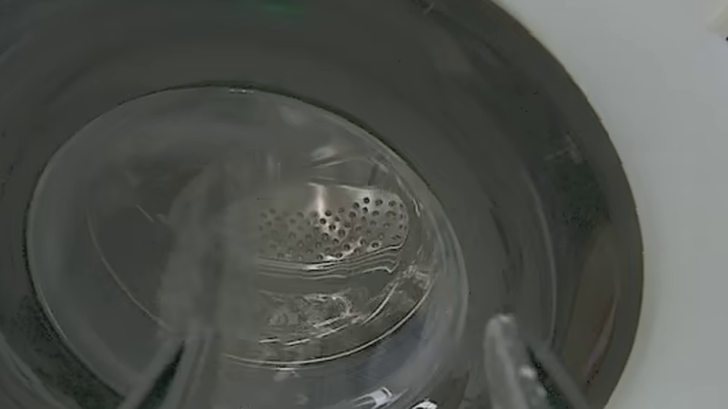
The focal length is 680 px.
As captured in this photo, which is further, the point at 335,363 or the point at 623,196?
the point at 335,363

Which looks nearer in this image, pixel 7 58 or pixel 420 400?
pixel 7 58

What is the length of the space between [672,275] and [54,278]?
0.436m

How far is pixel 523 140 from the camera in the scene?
15.23 inches

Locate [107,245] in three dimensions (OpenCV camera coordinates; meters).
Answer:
(-0.188, 0.029, 0.484)

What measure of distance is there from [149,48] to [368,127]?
0.413 ft

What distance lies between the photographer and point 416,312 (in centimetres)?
49.5

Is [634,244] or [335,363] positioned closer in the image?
[634,244]

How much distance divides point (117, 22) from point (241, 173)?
135 millimetres

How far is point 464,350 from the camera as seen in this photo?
458mm

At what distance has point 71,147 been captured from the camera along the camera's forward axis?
0.410 m

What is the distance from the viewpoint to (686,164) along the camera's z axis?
1.411ft

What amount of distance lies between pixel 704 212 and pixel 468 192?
164mm

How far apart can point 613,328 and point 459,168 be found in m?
0.151

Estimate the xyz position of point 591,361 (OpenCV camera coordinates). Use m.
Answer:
(0.150, 0.104, 0.441)

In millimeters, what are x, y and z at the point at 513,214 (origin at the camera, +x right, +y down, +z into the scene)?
(88, 6, 406)

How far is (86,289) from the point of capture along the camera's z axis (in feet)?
1.615

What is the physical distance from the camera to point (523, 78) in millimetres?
373

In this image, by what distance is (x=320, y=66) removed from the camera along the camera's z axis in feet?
1.226

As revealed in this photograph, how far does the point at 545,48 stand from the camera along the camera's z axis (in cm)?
38.3

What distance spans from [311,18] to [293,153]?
10.6 centimetres
